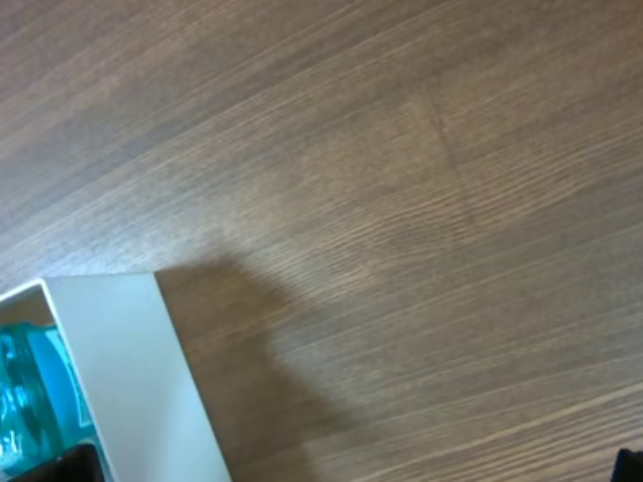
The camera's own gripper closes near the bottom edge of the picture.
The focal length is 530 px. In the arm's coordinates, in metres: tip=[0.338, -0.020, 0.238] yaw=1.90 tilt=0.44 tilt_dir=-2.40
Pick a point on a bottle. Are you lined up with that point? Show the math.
Bottle: at (8, 409)
Going straight down, the gripper lands at: (445, 322)
Gap right in the picture ≈ -0.203 m
Gap up in the picture ≈ -0.033 m
Picture right, in the arm's axes = (cos(yaw), sin(yaw)) = (cos(1.90), sin(1.90)) = (-0.323, 0.946)
Picture up, in the arm's axes = (-sin(yaw), cos(yaw)) = (-0.946, -0.323)
Move = gap right × picture right + gap up × picture up = -0.203 × (-0.323, 0.946) + (-0.033) × (-0.946, -0.323) = (0.097, -0.181) m
New position = tip + move = (0.338, -0.020) + (0.097, -0.181) = (0.435, -0.201) m
Distance to move = √(0.097² + (-0.181)²) = 0.205 m
Lined up (within 0.02 m)? 0.205 ≥ 0.02, so no
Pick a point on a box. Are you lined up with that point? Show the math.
Box: at (106, 310)
Going straight down, the gripper lands at: (445, 322)
Gap right in the picture ≈ -0.202 m
Gap up in the picture ≈ 0.009 m
Picture right, in the arm's axes = (cos(yaw), sin(yaw)) = (cos(1.90), sin(1.90)) = (-0.323, 0.946)
Picture up, in the arm's axes = (-sin(yaw), cos(yaw)) = (-0.946, -0.323)
Move = gap right × picture right + gap up × picture up = -0.202 × (-0.323, 0.946) + 0.009 × (-0.946, -0.323) = (0.057, -0.194) m
New position = tip + move = (0.338, -0.020) + (0.057, -0.194) = (0.395, -0.214) m
Distance to move = √(0.057² + (-0.194)²) = 0.202 m
Lined up (within 0.02 m)? 0.202 ≥ 0.02, so no
